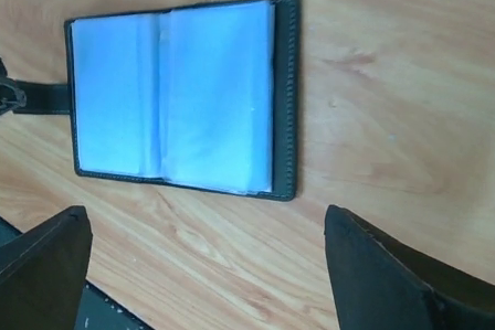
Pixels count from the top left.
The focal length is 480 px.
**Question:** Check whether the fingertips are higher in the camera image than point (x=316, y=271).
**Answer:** yes

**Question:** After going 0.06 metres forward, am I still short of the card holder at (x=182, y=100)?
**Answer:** yes

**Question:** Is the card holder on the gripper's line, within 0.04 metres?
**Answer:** no

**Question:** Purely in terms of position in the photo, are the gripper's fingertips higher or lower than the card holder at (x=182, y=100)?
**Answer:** lower

